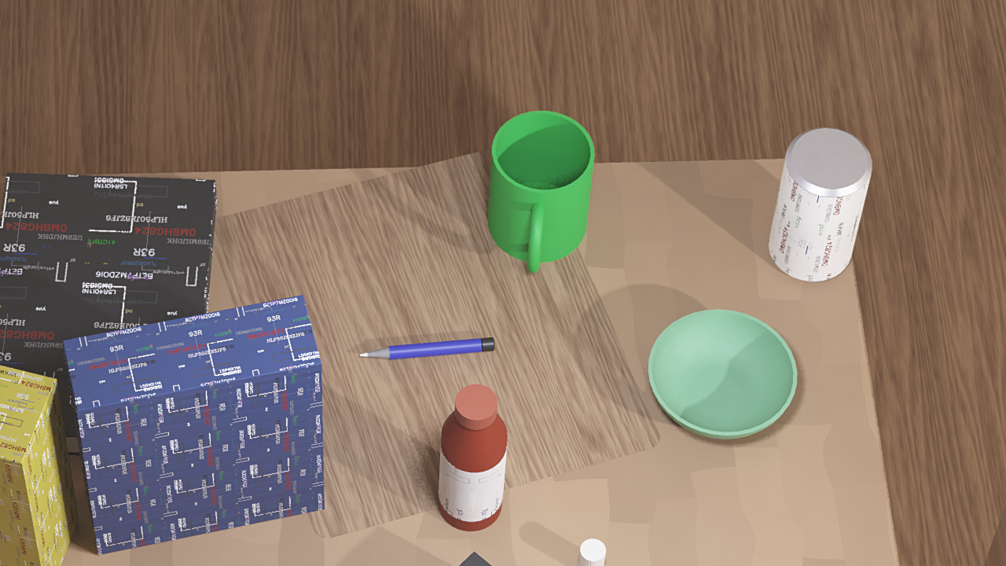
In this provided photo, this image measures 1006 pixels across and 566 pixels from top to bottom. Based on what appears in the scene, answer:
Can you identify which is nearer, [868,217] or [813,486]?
[813,486]

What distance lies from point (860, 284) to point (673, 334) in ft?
4.082

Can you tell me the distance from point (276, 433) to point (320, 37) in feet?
5.302

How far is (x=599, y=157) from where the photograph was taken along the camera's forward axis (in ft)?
11.656

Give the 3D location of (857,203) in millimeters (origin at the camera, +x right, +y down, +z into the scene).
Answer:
(270, -60, 2243)

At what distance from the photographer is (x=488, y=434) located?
6.844 ft

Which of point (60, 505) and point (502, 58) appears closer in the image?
point (60, 505)

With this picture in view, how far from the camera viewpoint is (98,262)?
226.9 cm

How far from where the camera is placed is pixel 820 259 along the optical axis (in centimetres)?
228.8

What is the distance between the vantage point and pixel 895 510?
329.2 cm

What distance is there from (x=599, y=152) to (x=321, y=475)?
1.467 m

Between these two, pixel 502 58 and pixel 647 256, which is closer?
pixel 647 256

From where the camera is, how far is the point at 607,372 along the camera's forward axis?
226.3 cm

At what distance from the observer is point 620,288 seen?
2308 mm

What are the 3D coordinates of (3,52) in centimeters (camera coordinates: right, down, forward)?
(-61.3, -28.3, 360.7)

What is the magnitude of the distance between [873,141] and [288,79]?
0.718m

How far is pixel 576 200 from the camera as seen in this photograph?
2.266 meters
